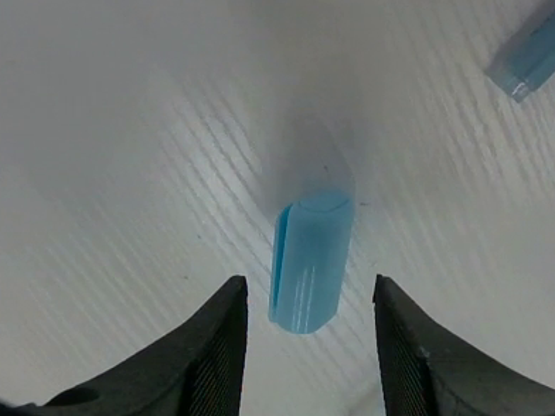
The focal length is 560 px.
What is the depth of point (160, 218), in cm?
17.6
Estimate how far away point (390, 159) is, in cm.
16.5
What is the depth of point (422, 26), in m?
0.150
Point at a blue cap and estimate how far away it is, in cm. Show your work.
Pixel: (313, 227)
Edges: (296, 333), (320, 192)
Apparent size = sqrt((320 - 296)^2 + (333 - 192)^2) = 143 px
Actual size: about 4.5 cm
Distance = focal length * actual size / apparent size = 560 * 4.5 / 143 = 17.6 cm
